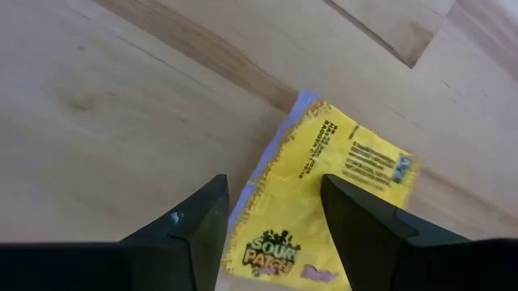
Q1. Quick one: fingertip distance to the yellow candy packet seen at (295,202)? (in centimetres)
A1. 0.8

